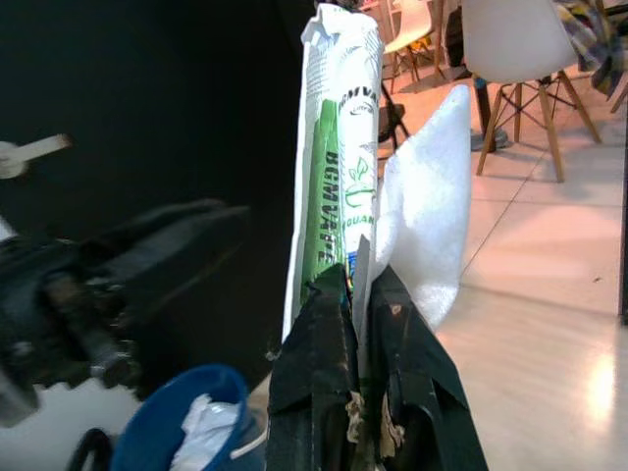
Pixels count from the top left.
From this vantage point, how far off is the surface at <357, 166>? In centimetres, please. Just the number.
10.5

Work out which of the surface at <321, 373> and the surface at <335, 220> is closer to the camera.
surface at <321, 373>

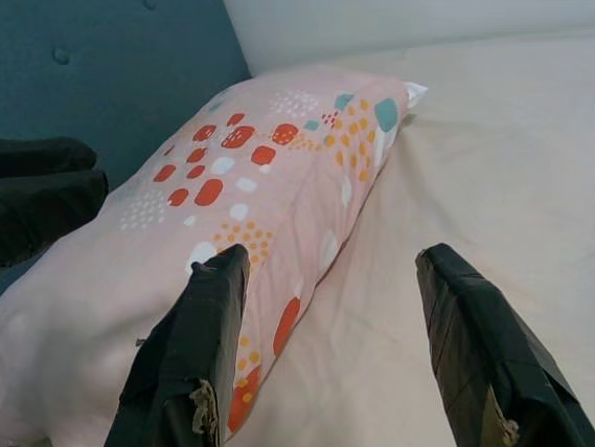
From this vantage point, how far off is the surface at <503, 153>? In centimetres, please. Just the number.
55.1

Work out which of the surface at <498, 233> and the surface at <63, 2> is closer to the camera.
surface at <498, 233>

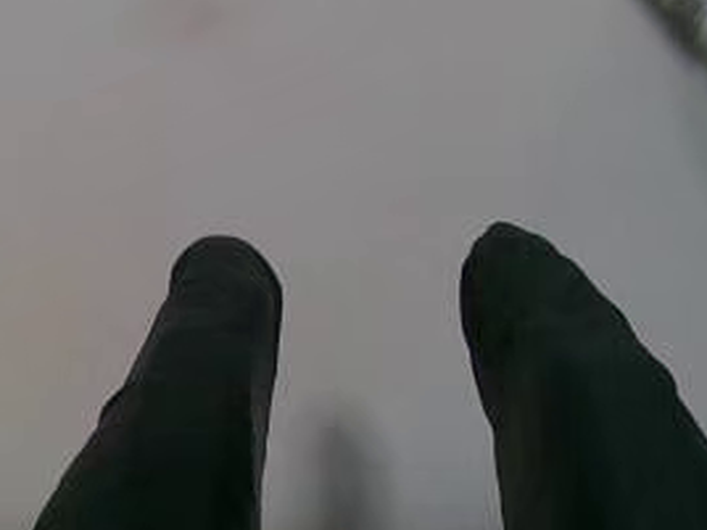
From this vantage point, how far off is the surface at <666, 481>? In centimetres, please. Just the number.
7.1

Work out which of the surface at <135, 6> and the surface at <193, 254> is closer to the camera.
surface at <193, 254>

